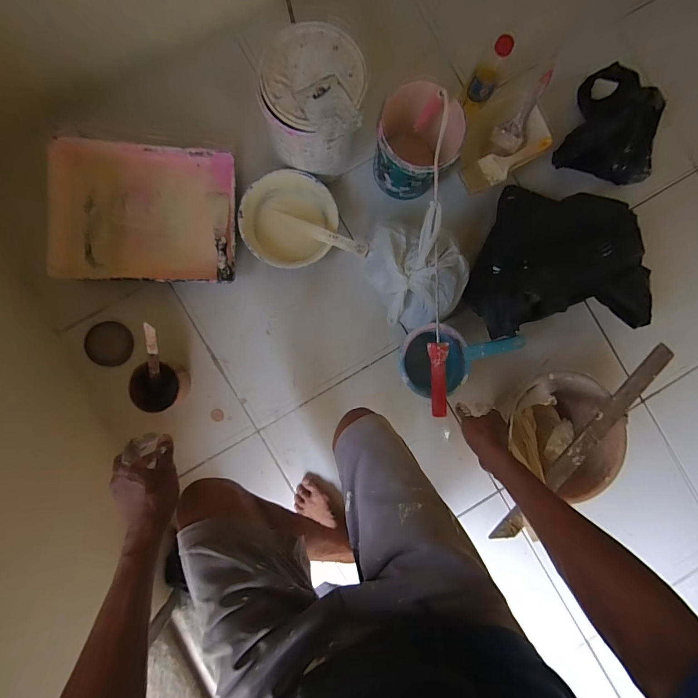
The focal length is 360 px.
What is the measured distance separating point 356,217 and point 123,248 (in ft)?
1.736

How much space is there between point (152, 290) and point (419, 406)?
25.32 inches

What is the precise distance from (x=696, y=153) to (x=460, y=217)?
62.5cm

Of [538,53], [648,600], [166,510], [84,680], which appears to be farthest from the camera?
[538,53]

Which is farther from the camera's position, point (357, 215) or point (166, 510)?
point (357, 215)

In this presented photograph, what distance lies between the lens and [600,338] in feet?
2.769

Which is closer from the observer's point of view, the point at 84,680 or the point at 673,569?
the point at 84,680

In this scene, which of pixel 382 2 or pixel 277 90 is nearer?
pixel 277 90

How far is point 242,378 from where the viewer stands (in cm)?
81.0

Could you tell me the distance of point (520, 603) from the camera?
521 mm

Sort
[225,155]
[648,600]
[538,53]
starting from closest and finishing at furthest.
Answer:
1. [648,600]
2. [225,155]
3. [538,53]

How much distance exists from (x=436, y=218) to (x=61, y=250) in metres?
0.767

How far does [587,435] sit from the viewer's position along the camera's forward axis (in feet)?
2.204

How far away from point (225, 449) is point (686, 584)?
45.79 inches

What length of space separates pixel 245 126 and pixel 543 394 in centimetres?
83.8

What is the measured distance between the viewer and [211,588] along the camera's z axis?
401mm

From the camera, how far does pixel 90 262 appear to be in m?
0.791

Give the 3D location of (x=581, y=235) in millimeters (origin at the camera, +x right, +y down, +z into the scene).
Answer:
(474, -231, 729)

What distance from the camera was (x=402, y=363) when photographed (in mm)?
697

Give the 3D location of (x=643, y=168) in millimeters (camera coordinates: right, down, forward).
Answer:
(678, -417, 822)

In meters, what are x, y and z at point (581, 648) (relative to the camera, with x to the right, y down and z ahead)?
(0.286, 0.368, 0.438)

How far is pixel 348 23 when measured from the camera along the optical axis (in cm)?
85.8

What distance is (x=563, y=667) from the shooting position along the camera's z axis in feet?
1.426
